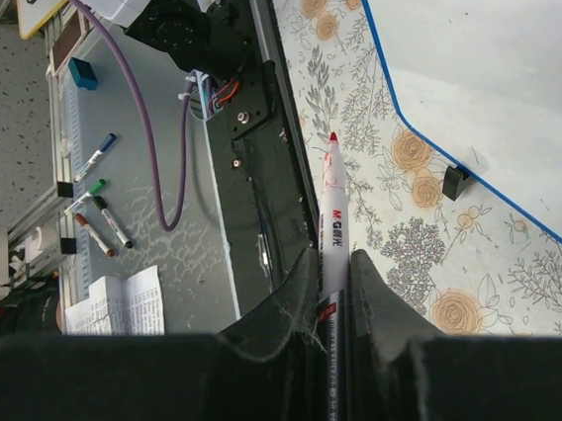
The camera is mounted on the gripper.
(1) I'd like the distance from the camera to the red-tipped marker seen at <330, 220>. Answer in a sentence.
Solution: The red-tipped marker seen at <330, 220> lies at roughly 13.4 cm from the camera.
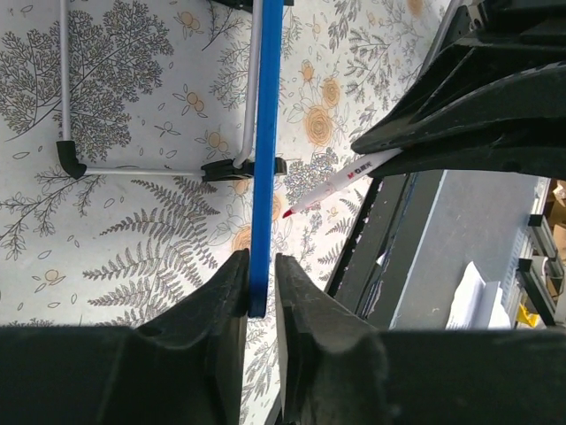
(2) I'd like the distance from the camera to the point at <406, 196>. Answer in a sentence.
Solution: The point at <406, 196> lies at roughly 51.6 cm from the camera.
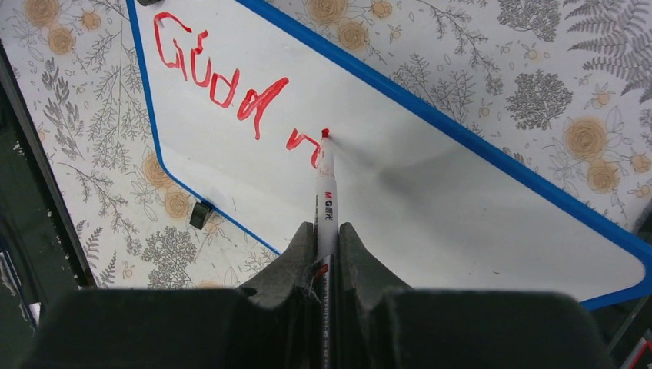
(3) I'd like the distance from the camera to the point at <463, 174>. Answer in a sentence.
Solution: The point at <463, 174> lies at roughly 15.5 cm from the camera.
